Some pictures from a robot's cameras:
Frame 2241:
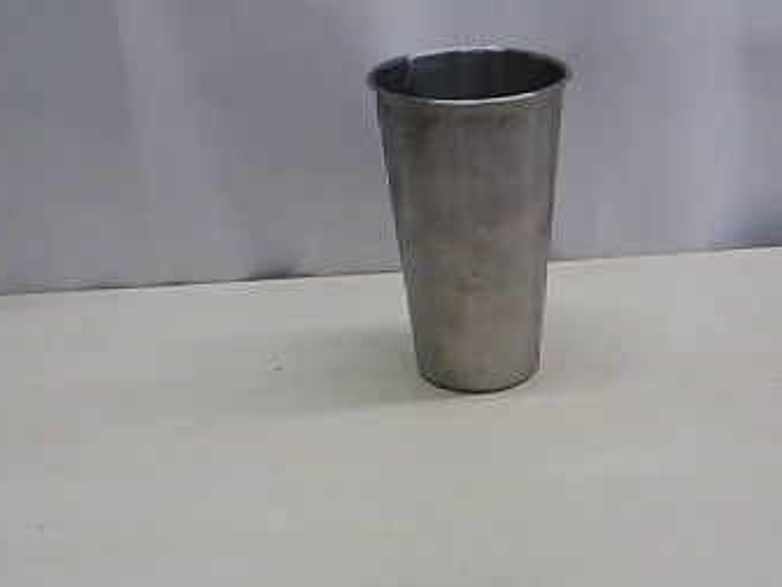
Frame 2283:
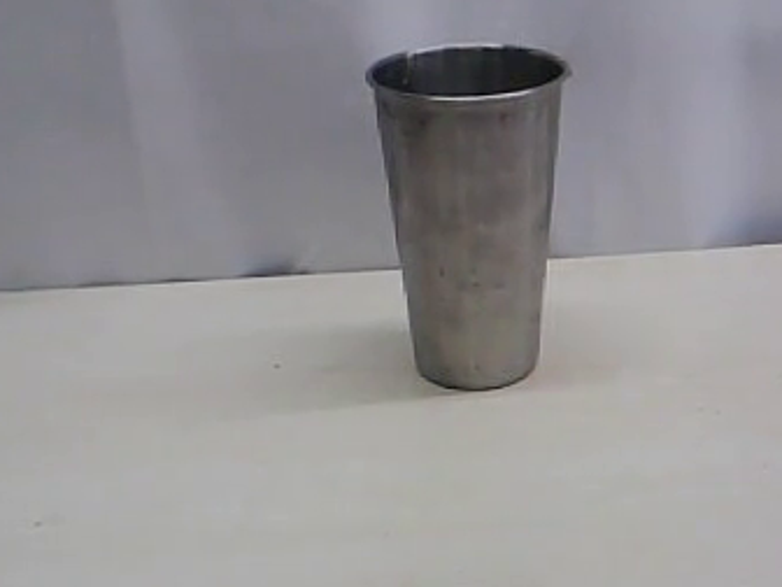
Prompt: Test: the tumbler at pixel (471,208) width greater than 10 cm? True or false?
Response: False.

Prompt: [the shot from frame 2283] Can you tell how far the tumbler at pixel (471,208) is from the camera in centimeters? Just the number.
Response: 49.3

